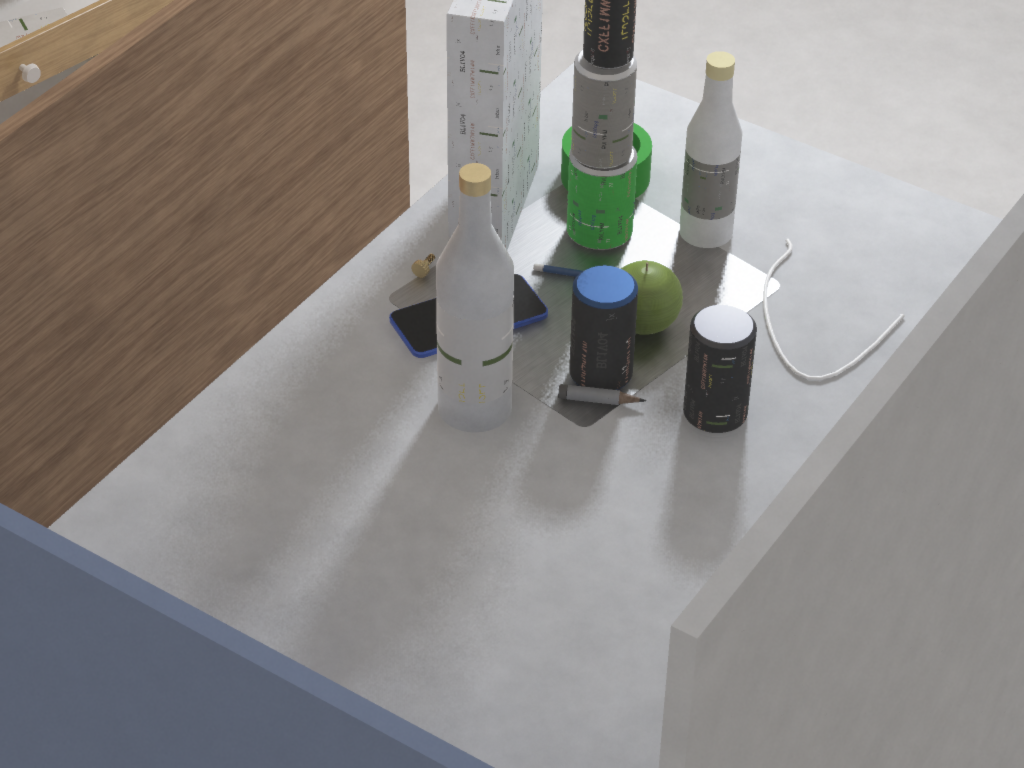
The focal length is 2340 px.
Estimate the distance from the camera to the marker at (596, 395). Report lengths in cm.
239 centimeters.
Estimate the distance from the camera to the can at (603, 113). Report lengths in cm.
246 centimeters.
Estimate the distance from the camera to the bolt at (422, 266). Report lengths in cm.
253 centimeters.
